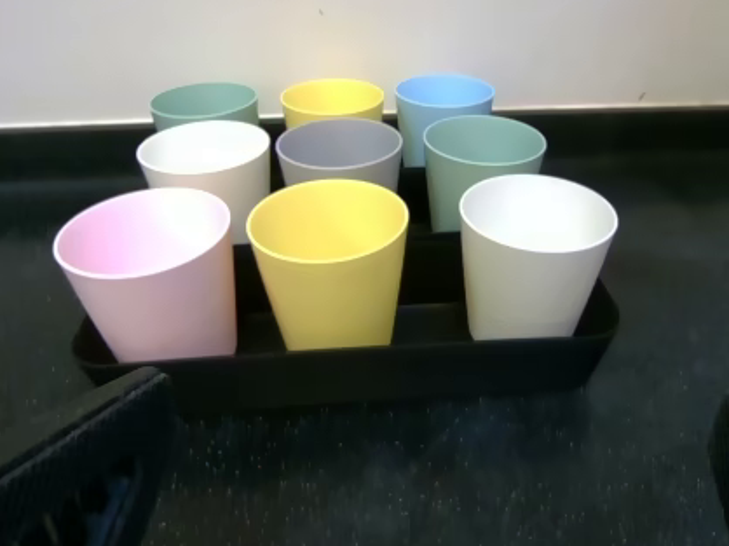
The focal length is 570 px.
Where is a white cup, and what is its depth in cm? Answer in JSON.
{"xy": [539, 257], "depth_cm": 24.3}
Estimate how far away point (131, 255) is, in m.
0.277
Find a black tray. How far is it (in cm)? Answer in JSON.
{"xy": [389, 367], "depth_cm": 27.4}
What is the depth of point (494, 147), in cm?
36.5
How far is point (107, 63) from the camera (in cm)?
43.3
